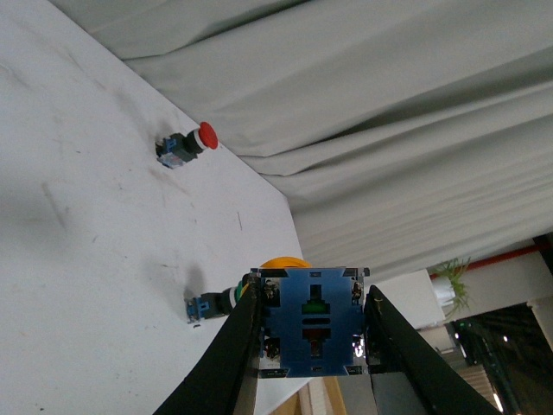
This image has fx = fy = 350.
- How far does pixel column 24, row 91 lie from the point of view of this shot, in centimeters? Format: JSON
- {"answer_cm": 29.1}
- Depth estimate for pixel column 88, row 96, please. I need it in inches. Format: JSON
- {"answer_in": 14.4}
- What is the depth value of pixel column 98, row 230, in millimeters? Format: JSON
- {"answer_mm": 316}
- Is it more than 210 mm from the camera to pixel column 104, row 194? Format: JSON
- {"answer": true}
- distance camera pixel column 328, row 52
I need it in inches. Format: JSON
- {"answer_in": 18.8}
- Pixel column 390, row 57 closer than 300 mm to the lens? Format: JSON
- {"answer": false}
